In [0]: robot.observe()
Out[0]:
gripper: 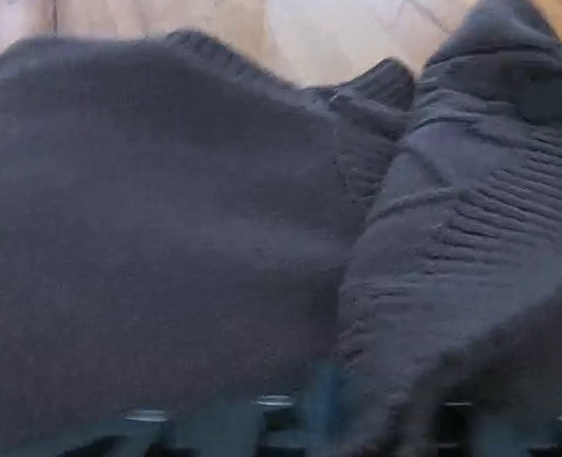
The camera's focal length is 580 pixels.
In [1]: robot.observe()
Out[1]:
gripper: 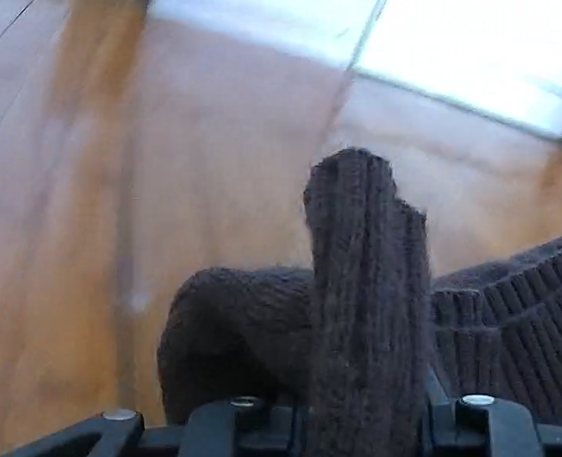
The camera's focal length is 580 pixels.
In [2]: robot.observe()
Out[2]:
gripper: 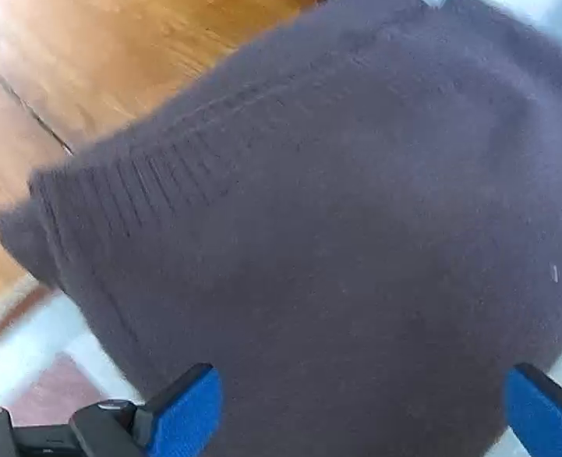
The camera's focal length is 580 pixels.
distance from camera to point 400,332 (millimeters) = 280
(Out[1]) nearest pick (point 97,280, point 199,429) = point 199,429
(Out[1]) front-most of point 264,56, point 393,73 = point 264,56
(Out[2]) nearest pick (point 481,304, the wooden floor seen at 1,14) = point 481,304
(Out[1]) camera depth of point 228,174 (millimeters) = 578
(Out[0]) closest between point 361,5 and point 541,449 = point 541,449
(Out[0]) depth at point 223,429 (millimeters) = 97
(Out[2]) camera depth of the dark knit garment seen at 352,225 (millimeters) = 304
